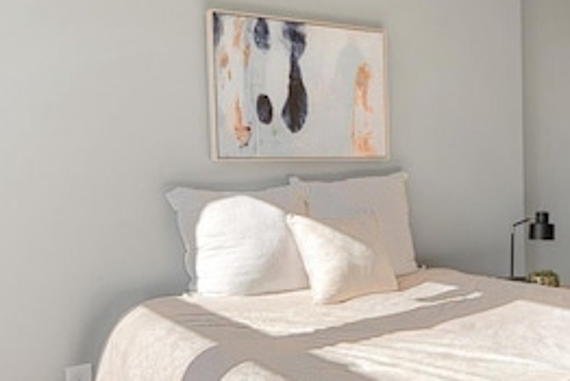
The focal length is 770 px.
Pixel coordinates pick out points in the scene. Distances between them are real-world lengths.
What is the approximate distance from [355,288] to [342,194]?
1.81ft

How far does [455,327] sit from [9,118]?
1706 mm

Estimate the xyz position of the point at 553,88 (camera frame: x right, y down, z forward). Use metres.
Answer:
(1.55, -0.60, 4.36)

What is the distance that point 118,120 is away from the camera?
10.2 feet

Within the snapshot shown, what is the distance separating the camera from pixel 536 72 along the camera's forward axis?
4.29 m

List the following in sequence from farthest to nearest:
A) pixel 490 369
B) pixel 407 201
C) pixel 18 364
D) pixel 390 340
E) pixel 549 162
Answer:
pixel 549 162 > pixel 407 201 > pixel 18 364 > pixel 390 340 > pixel 490 369

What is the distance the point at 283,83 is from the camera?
3.40 m

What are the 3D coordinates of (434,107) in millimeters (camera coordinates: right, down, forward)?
(738, -409, 3807)

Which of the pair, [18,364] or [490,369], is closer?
[490,369]

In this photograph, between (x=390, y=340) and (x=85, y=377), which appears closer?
(x=390, y=340)

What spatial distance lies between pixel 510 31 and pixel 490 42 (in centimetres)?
16

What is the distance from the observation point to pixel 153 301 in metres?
2.85

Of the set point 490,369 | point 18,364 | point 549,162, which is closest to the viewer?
point 490,369

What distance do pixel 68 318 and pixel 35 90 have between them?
82cm

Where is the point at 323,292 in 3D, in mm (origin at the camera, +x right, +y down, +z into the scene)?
(139, 367, 2779)

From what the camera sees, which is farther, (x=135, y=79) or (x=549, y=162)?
(x=549, y=162)

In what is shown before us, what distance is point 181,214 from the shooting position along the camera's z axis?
10.1ft

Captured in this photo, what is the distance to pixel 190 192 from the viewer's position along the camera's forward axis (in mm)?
3102

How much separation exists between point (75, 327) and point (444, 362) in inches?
64.2

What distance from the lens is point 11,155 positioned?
2.93 metres

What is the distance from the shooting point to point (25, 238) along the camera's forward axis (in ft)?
9.68

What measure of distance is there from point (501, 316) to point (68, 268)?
5.23 ft

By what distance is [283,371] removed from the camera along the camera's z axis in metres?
1.88
